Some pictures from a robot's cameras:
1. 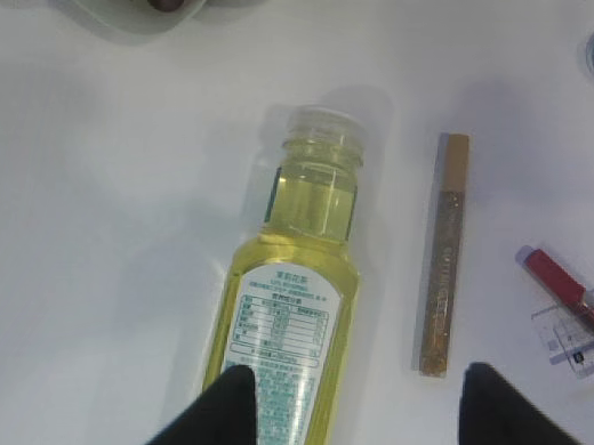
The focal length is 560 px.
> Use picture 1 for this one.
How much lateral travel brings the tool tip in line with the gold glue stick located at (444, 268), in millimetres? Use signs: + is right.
47
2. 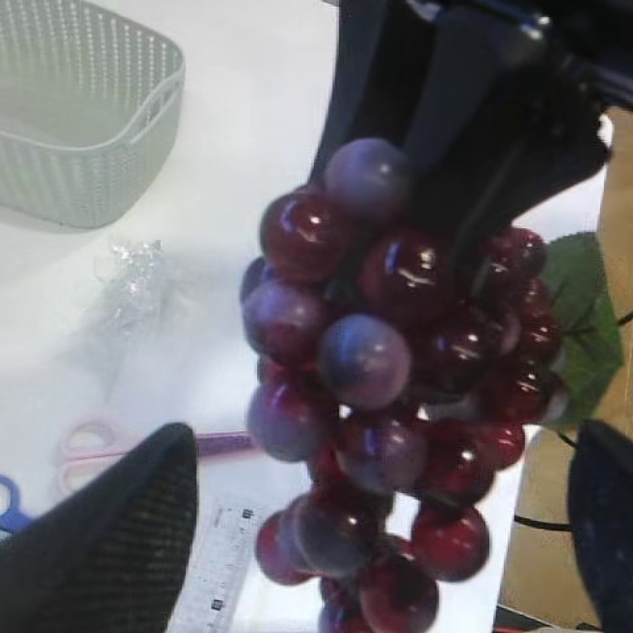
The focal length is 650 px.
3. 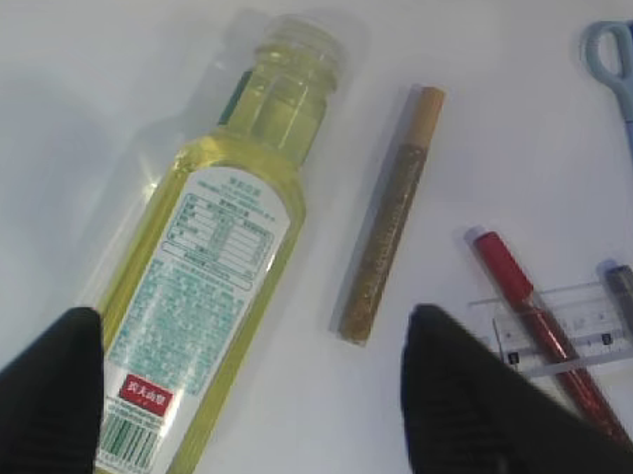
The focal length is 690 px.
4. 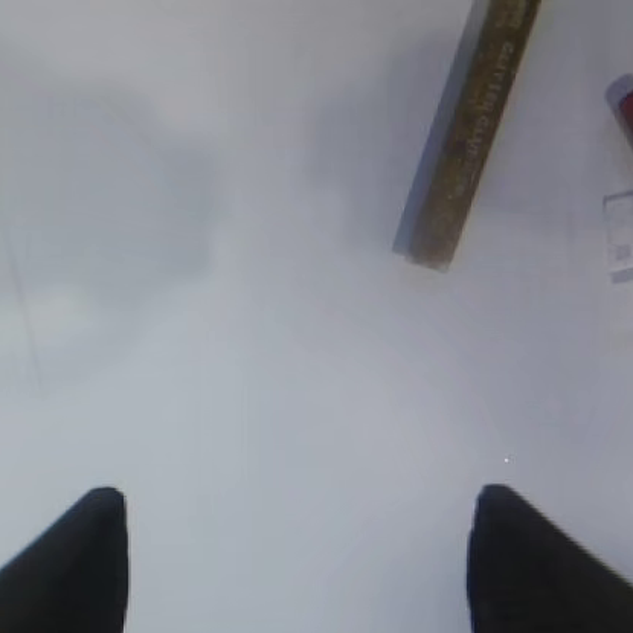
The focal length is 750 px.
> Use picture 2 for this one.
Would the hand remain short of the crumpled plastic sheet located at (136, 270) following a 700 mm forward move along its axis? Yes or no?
no
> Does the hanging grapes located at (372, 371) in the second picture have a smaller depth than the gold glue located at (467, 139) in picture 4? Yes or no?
yes
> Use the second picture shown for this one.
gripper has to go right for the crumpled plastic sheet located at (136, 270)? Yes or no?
no
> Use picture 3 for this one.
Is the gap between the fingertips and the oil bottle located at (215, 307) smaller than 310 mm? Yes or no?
yes
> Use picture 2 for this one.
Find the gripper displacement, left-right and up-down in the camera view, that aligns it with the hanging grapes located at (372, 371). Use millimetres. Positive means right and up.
-2, 19
